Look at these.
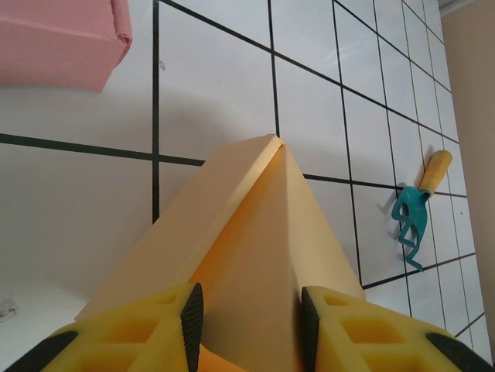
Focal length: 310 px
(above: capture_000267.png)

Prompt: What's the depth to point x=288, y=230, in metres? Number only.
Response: 0.102

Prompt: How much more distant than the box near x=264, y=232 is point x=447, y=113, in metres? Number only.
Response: 0.438

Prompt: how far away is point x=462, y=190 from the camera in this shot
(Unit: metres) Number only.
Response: 0.540

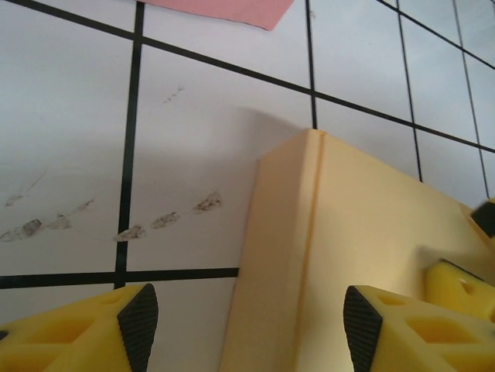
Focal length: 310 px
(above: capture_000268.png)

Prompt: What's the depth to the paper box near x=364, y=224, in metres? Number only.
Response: 0.122

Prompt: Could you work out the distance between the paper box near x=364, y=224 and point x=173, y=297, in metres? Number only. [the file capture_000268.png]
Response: 0.081

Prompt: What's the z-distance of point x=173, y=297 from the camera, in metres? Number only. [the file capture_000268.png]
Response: 0.120

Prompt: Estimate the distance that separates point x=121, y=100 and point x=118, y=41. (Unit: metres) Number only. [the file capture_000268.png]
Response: 0.027

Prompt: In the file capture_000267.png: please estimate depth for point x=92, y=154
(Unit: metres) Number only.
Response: 0.148

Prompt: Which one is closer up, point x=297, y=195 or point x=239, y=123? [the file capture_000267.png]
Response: point x=297, y=195

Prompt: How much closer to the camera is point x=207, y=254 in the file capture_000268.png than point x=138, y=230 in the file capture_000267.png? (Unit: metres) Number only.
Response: 0.027

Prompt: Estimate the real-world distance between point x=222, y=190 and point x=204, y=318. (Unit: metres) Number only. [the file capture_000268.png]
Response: 0.055

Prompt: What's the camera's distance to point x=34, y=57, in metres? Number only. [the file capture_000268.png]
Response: 0.111

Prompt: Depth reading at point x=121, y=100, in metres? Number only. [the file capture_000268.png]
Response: 0.124

